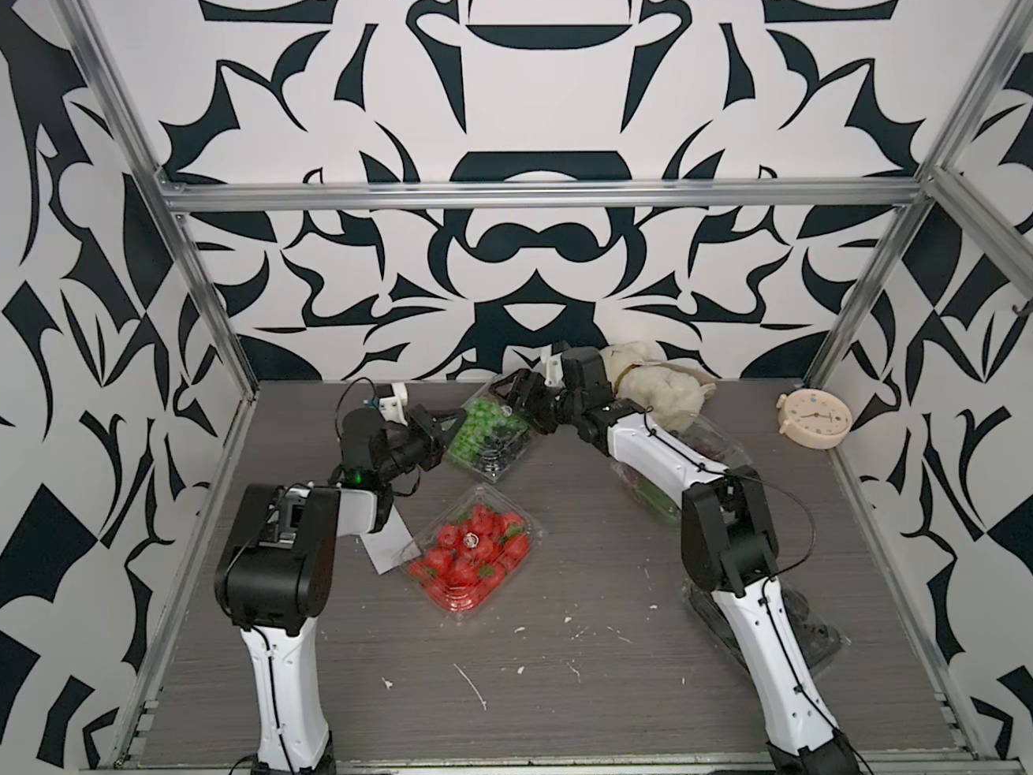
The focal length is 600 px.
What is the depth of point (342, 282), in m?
1.092
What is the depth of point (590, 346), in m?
0.897
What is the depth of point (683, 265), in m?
1.080
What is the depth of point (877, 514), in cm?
109.0
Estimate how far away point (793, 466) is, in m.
1.128
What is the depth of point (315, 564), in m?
0.560
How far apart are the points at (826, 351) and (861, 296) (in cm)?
13.5
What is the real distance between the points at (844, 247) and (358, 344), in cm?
90.7
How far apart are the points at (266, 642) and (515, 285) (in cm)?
75.4
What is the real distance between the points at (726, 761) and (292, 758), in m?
0.561
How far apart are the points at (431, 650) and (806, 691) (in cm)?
50.0
